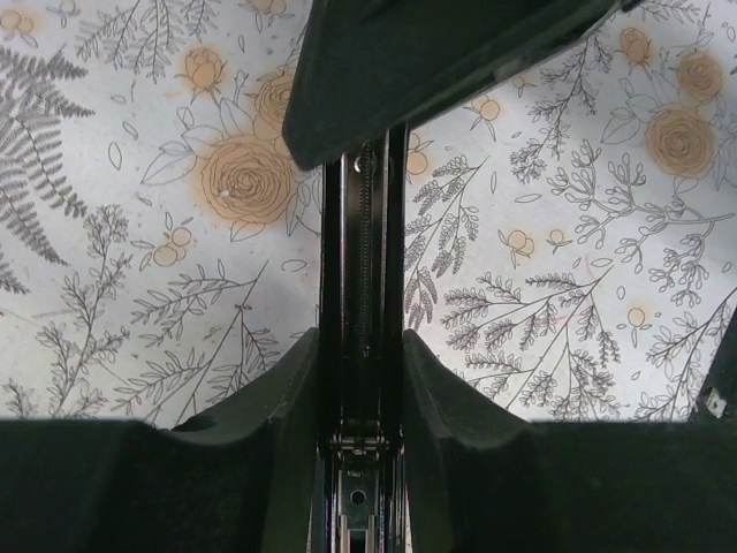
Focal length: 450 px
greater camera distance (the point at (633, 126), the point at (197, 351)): point at (633, 126)
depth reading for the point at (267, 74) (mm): 207
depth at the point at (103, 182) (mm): 191
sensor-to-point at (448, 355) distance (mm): 201
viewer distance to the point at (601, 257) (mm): 217
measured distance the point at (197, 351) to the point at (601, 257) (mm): 192
